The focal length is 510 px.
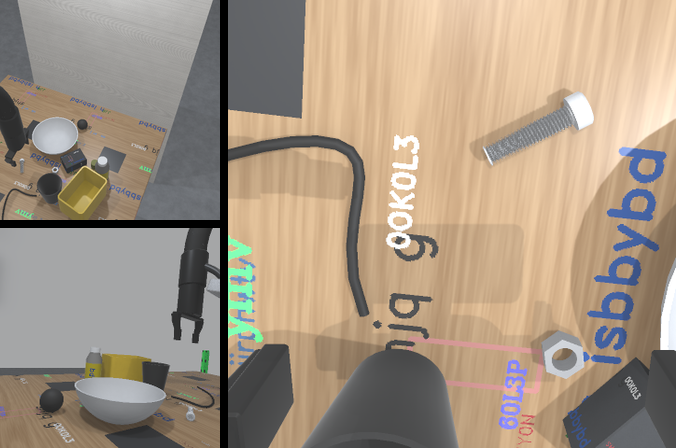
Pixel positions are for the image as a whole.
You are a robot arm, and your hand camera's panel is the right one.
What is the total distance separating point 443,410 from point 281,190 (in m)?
0.126

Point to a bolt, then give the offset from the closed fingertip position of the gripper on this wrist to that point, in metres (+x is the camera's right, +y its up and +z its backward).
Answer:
[544, 127], offset (0.037, 0.074, -0.118)

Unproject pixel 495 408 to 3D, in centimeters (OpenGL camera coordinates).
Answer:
(2.3, -9.9, -27.3)

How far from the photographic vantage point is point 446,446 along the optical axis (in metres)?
0.198

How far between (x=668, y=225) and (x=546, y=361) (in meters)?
0.090

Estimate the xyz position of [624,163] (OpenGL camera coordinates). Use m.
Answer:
(0.081, 0.028, -0.237)

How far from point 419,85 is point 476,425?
180mm

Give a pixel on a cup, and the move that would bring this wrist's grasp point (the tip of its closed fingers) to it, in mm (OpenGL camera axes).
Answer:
(389, 406), offset (-28, -41, -99)

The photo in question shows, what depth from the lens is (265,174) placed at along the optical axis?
9.54 inches

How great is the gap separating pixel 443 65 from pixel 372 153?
5.2 cm

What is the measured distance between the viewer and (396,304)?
25.8cm

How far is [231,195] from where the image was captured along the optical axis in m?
0.245

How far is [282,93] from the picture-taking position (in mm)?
232

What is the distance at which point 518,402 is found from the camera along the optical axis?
10.70 inches

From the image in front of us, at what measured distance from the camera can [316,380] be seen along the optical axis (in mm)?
270

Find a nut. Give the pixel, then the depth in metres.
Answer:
(567, 363), 0.260 metres

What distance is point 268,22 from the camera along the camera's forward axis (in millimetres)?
225
